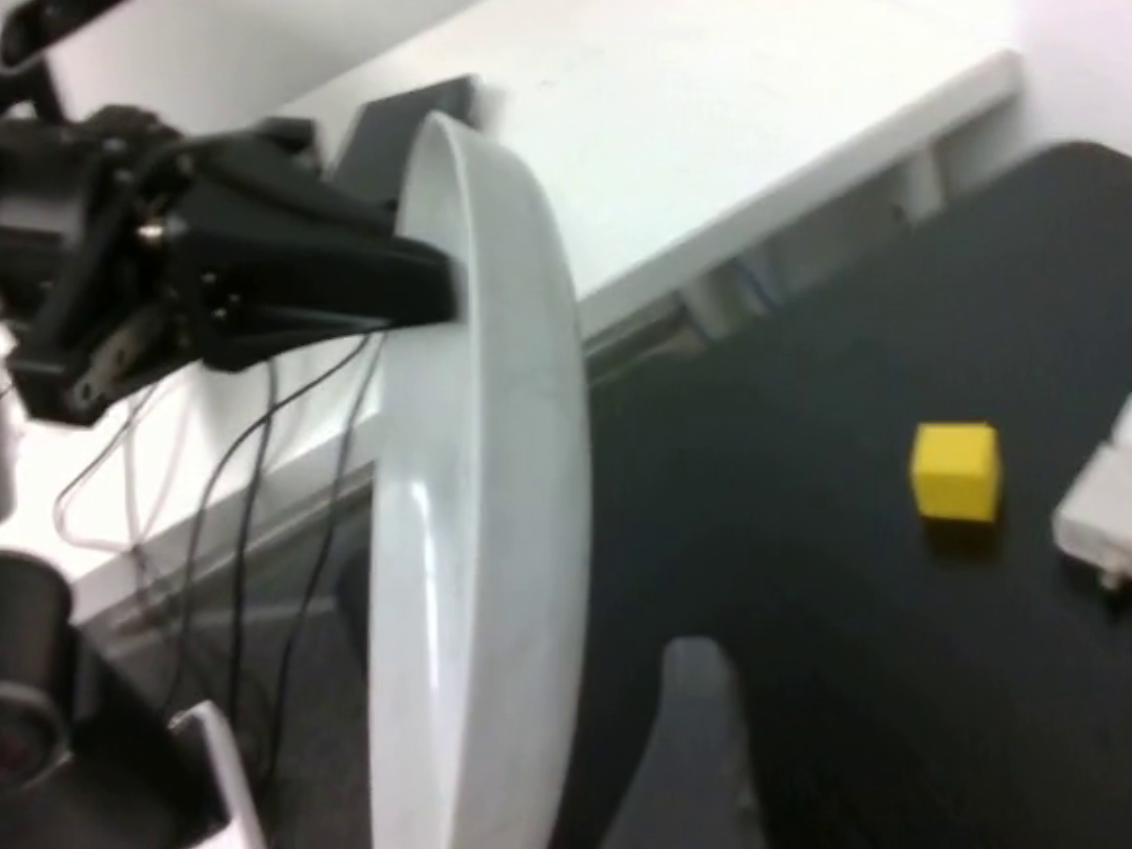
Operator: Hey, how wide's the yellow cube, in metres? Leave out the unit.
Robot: 0.044
